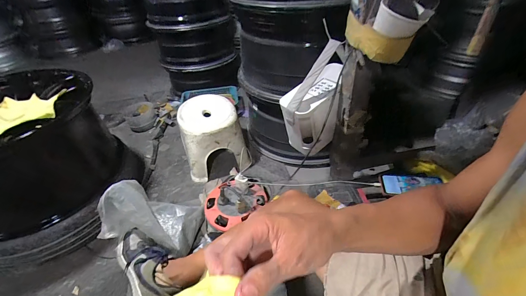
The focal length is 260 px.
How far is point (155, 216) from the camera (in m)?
0.72
